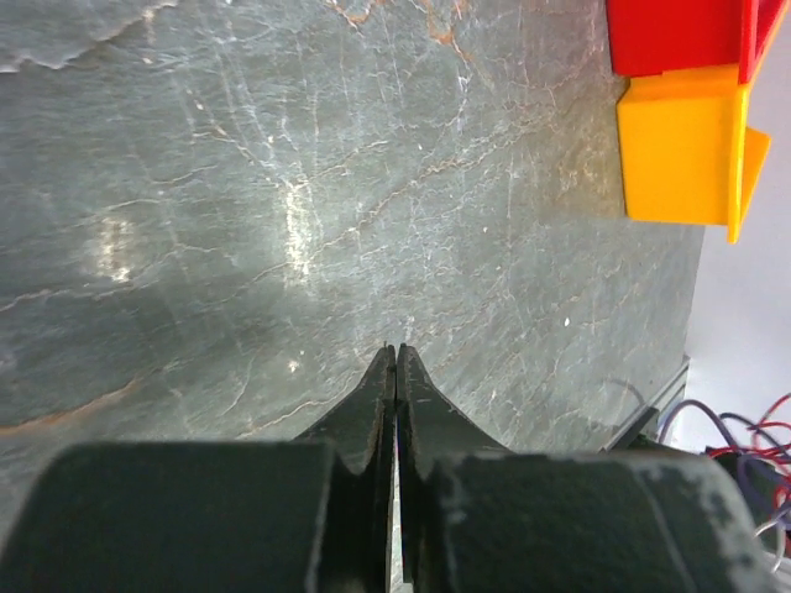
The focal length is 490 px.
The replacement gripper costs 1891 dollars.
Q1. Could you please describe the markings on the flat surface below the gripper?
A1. It has irregular, pale and rusty-brown veins running across it, much like marble.

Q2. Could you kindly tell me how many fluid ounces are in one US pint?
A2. There are 16 US fluid ounces in one US pint.

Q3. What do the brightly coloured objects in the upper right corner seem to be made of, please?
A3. Plastic, it seems.

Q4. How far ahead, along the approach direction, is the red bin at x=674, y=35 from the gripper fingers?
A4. 221 millimetres

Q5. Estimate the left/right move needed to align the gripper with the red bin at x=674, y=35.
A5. right 165 millimetres

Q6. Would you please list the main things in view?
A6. Gripper fingers, a veined surface, red and yellow-orange bins, and coloured wires.

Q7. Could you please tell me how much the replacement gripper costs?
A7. 1891 dollars.

